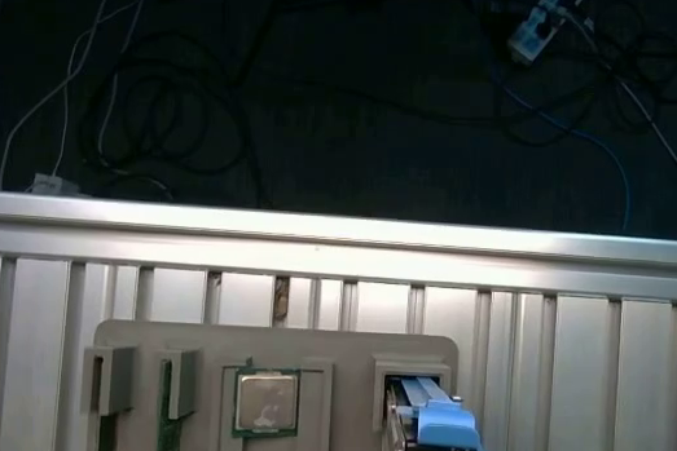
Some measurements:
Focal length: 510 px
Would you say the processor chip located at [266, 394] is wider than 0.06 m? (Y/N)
N.

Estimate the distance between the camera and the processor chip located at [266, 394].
About 0.281 m from the camera.

